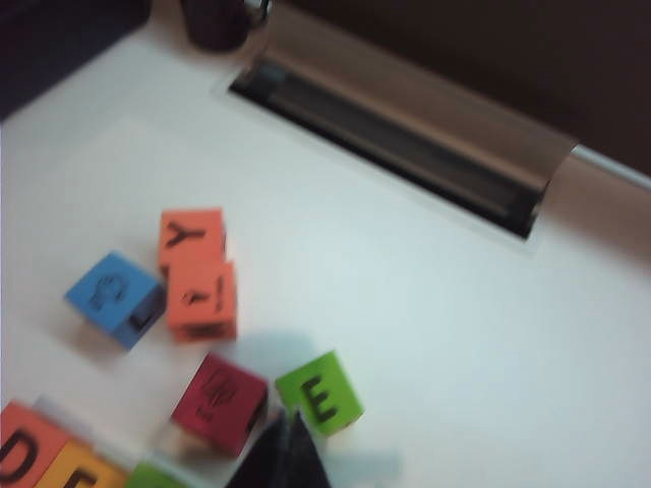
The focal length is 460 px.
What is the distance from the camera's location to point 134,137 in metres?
0.492

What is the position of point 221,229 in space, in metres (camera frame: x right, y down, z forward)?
(-0.094, -0.011, 0.397)

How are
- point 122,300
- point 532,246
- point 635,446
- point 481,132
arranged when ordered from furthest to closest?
point 481,132
point 532,246
point 635,446
point 122,300

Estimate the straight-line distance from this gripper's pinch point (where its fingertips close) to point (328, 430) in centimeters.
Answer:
25.7

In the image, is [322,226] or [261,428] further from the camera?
[322,226]

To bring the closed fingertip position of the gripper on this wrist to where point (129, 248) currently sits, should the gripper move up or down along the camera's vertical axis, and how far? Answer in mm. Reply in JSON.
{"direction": "up", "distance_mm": 31}

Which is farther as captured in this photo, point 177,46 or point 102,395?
point 177,46

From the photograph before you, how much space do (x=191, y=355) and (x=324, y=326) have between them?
0.385 ft

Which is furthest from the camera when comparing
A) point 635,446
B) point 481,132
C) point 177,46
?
point 177,46

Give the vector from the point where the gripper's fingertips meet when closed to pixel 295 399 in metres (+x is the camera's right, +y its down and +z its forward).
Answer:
(-0.017, 0.078, 0.244)

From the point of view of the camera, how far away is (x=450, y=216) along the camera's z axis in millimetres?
489

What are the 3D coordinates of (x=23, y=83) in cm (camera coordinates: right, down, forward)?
(-31.6, -16.3, 47.7)

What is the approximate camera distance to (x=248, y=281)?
43.2 cm

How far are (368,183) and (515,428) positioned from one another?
270 mm

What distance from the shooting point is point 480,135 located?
1.719 feet

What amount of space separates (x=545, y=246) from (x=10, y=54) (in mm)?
566

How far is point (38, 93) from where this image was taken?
0.499m

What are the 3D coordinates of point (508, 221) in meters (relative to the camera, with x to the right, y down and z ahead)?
(0.188, -0.023, 0.494)

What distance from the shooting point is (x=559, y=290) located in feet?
1.515

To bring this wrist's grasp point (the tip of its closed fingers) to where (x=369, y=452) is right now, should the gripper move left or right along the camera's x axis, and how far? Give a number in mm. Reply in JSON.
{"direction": "right", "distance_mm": 40}

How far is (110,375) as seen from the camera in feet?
1.251

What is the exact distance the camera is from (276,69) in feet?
1.830

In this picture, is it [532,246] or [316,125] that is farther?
[316,125]

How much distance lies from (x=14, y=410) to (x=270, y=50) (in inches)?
17.94

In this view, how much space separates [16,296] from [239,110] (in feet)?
0.939

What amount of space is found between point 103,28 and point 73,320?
33.3 cm

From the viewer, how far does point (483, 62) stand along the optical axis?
19.20 inches
